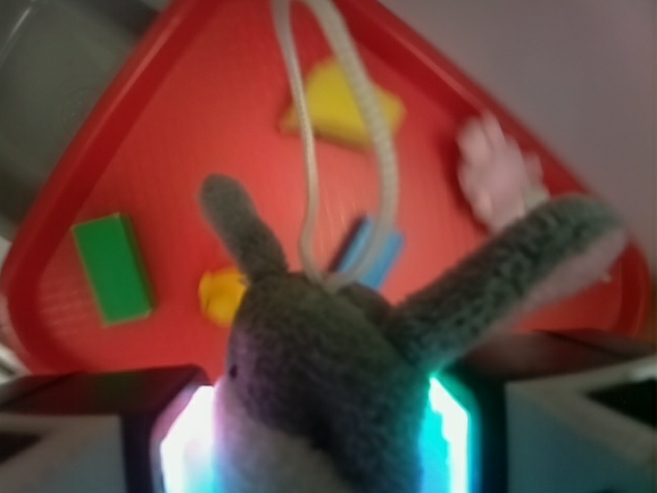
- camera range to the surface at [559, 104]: 0.223 m.
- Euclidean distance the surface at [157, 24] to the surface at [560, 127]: 0.257 m.
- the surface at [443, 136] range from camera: 0.218 m.
